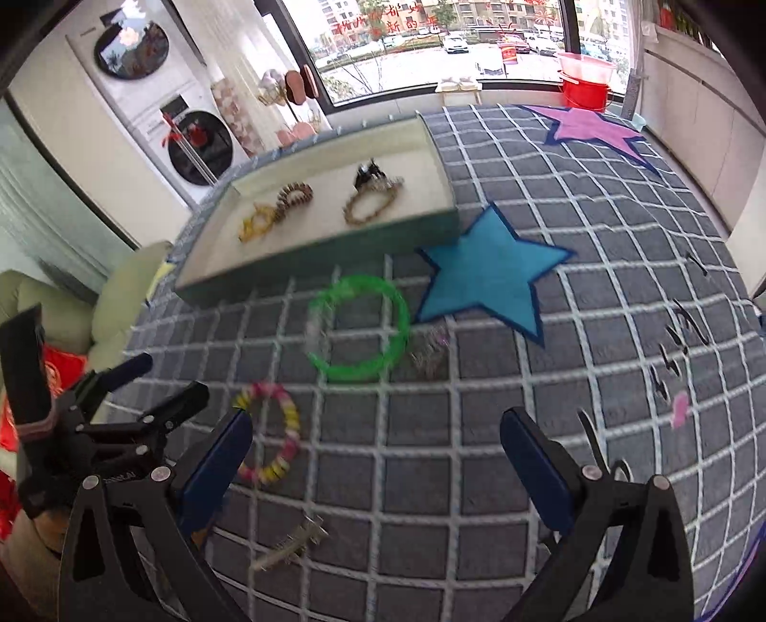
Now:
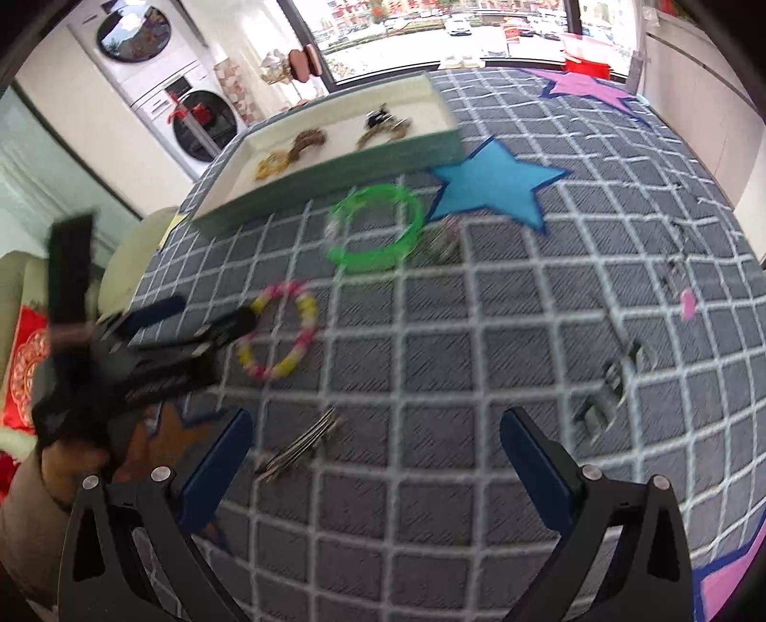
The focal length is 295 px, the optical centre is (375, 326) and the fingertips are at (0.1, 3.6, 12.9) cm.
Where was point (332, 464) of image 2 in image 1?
[318, 562]
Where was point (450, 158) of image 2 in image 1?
[443, 236]
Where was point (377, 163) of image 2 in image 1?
[363, 245]
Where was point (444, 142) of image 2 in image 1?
[437, 223]
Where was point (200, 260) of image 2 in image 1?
[186, 329]
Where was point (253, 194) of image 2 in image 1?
[233, 270]
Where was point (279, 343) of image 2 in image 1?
[265, 446]
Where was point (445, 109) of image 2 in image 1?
[440, 168]
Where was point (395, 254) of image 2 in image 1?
[378, 368]
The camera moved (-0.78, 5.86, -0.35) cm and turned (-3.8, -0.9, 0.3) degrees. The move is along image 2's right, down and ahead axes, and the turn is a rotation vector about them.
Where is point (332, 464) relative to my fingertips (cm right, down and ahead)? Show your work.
Match in image 1: (318, 562)
Lens distortion: too large to triangulate
Depth by eye ≈ 14.3 cm
Right of the camera ≈ -2.2 cm
Down from the camera ≈ 7.3 cm
From the fingertips = (right, down, depth) - fingertips = (-2.2, 7.3, 14.3) - (0.1, 3.6, 12.9) = (-2.3, 3.7, 1.4) cm
Would the fingertips close on that exact spot? no
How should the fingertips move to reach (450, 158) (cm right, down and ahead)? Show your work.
Match in image 1: (443, 236)
Lens distortion: too large to triangulate
Depth by eye ≈ 20.9 cm
Right of the camera ≈ 6.2 cm
Down from the camera ≈ -13.9 cm
From the fingertips = (right, down, depth) - fingertips = (6.2, -13.9, 20.9) - (0.1, 3.6, 12.9) = (6.1, -17.5, 8.0) cm
Would the fingertips close on that exact spot? no
